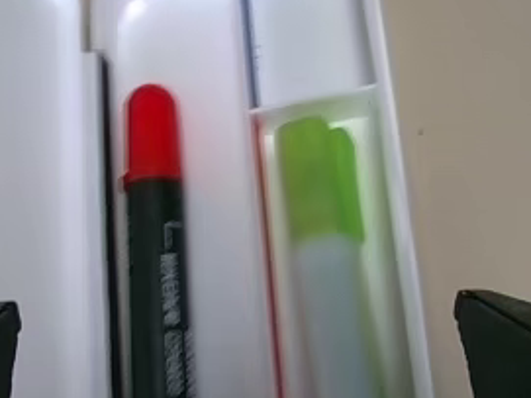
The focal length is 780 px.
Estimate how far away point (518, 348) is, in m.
0.10
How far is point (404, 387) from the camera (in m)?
0.20
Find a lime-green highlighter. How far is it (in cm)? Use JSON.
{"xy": [312, 149], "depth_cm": 20.3}
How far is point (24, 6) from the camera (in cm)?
22.7
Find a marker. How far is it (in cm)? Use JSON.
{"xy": [161, 349], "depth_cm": 20.6}
